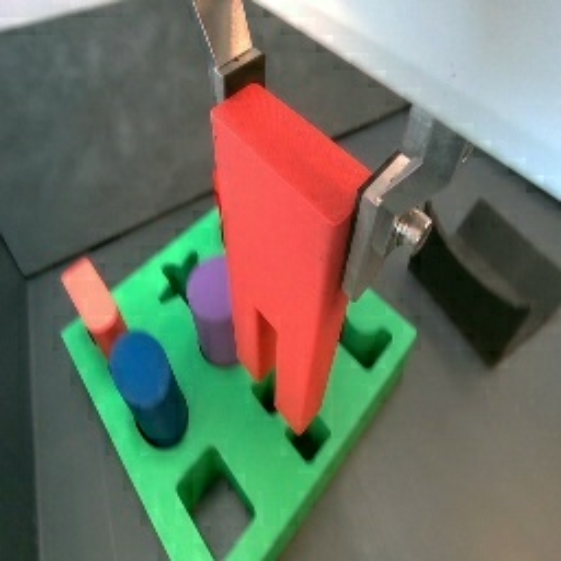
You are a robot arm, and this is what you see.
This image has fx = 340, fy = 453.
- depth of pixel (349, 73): 53.0 cm
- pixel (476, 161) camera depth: 50.3 cm
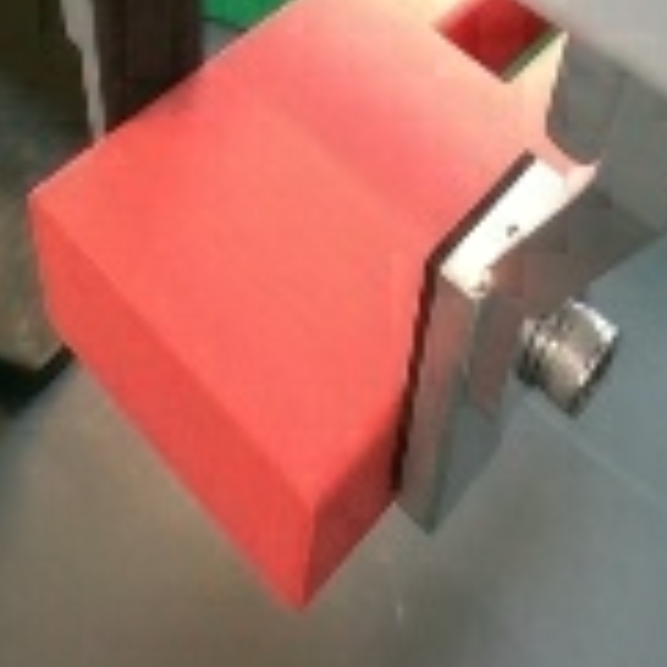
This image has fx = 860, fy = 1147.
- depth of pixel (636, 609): 24.9 cm
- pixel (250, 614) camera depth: 23.0 cm
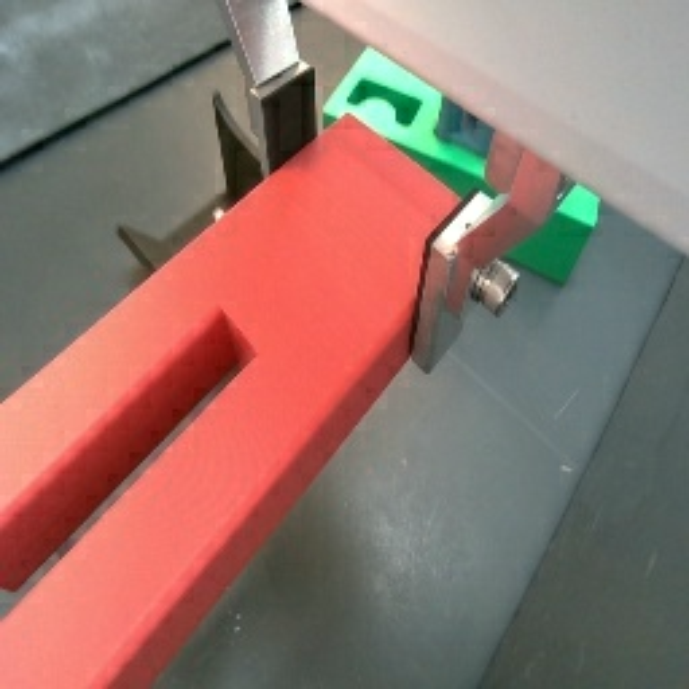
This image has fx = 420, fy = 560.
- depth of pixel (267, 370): 12.1 cm
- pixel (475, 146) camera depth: 34.0 cm
